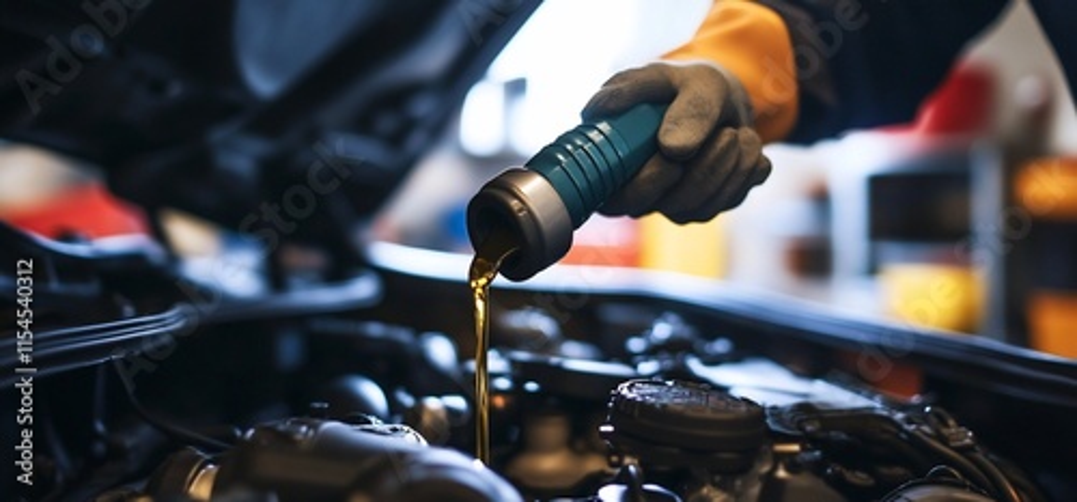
width check, the work glove vs 7 inches: is it wider
(yes/no)
Answer:
No
How long do you think the oil filler cap is? Tell me briefly.
Answer:
3.4 inches, roughly.
How far off is the work glove @ (686, 141) from the oil filler cap @ (683, 416)? Tell me briefly.
Answer:
7.9 inches or so.
What is the distance between the camera and the oil filler cap? Tell me briefly.
Answer:
Depth: 21.7 inches.
How far off is the work glove from whoever took this picture? Answer in a sentence.
Answer:
I'd estimate 26.4 inches.
